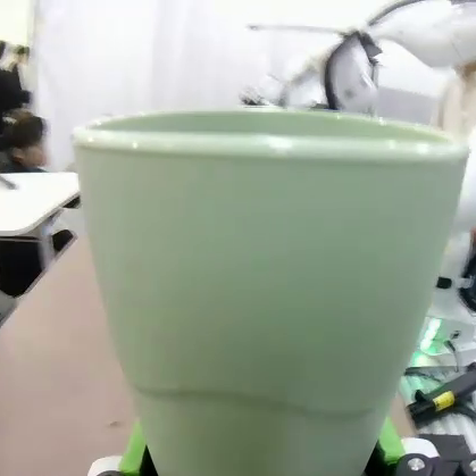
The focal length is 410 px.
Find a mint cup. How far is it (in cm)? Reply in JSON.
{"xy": [267, 242], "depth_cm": 5.4}
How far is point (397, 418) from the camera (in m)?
0.474
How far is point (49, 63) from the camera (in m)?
2.099
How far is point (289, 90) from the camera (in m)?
1.985
